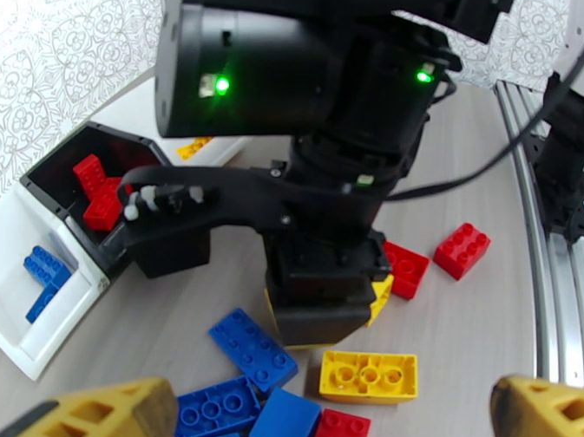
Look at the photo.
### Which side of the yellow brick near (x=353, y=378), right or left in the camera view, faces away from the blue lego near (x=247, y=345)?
right

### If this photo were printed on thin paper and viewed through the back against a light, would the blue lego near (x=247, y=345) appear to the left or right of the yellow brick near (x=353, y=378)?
right

